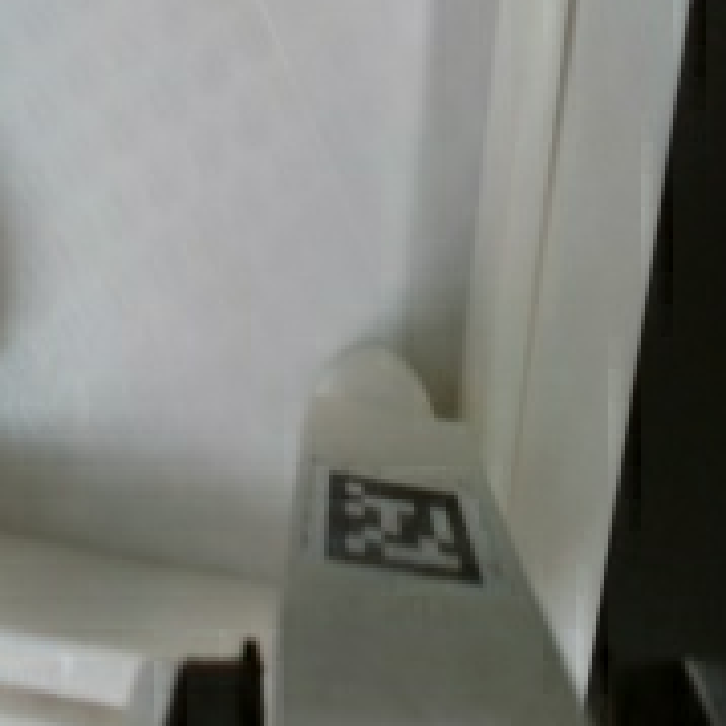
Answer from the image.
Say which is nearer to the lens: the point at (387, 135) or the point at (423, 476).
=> point at (423, 476)
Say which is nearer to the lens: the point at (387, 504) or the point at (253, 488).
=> point at (387, 504)
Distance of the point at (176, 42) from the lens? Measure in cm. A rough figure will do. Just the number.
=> 14
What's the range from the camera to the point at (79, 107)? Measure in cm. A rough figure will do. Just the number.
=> 14
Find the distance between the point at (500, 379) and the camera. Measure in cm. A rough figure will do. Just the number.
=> 12
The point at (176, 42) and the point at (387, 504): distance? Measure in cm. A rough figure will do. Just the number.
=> 8
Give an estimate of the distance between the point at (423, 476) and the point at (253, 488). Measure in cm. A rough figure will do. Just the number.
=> 6
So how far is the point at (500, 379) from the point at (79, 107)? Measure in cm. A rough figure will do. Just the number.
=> 9
